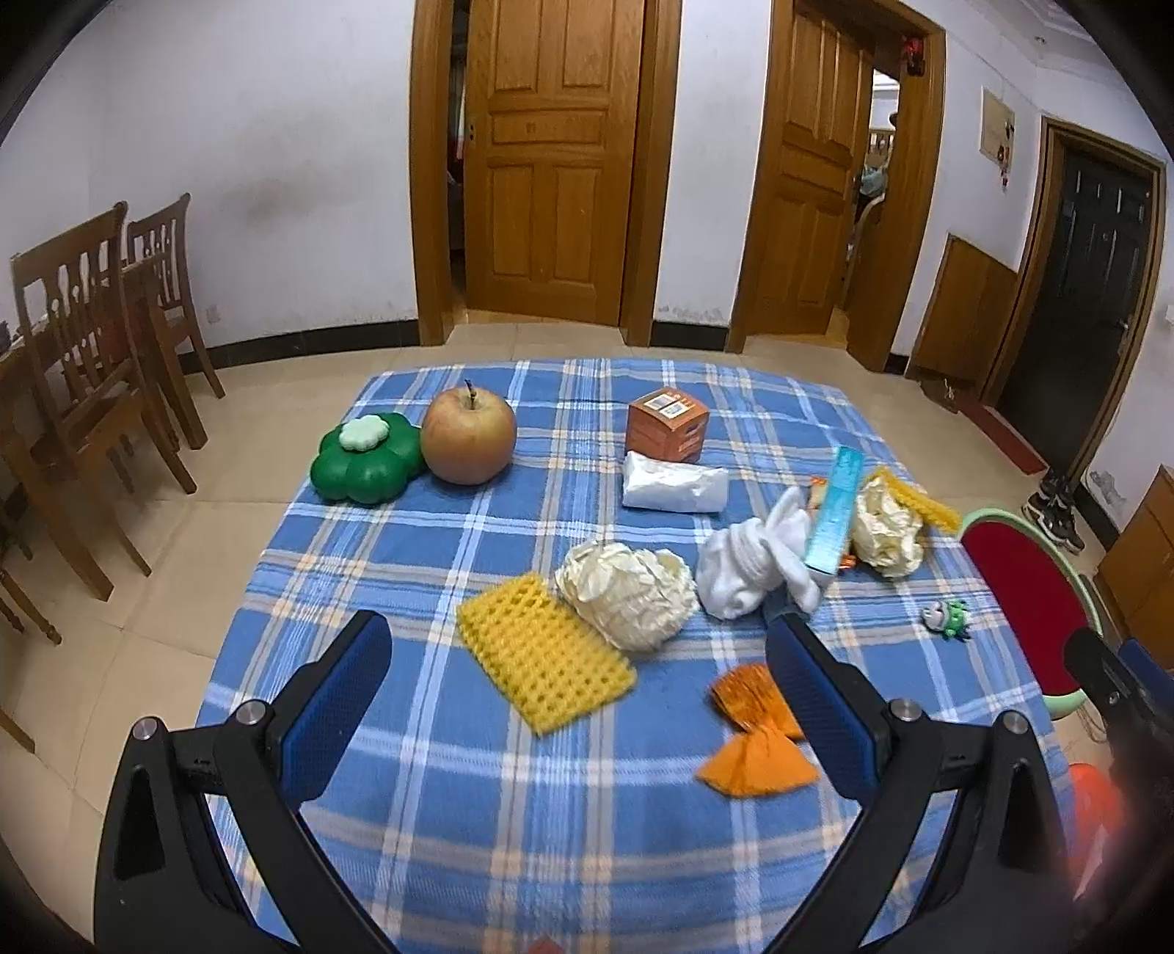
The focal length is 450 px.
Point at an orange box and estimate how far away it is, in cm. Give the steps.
Pixel: (666, 422)
Edges: (628, 416), (704, 431)
Size in pixels = sqrt((704 - 628)^2 + (431 - 416)^2) = 77 px
Actual size ≈ 5.7 cm
Distance from the camera = focal length * actual size / size in pixels = 450 * 5.7 / 77 = 33.3 cm
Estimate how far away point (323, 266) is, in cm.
149.2
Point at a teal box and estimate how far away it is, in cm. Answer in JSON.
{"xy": [833, 521], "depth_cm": 21.9}
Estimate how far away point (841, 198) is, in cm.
173.3
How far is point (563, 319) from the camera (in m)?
2.053
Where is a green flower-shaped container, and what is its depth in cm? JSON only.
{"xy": [376, 475], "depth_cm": 28.6}
